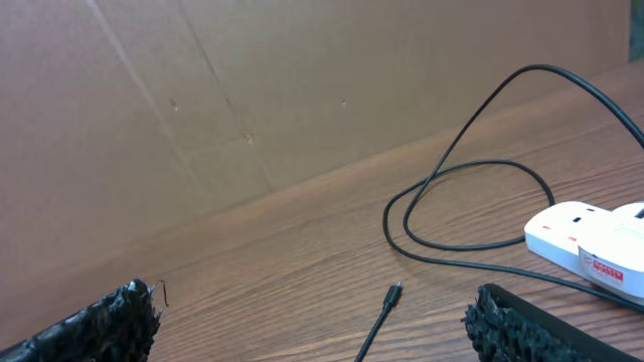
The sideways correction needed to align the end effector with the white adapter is 21 cm right.
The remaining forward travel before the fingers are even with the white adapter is 14 cm.
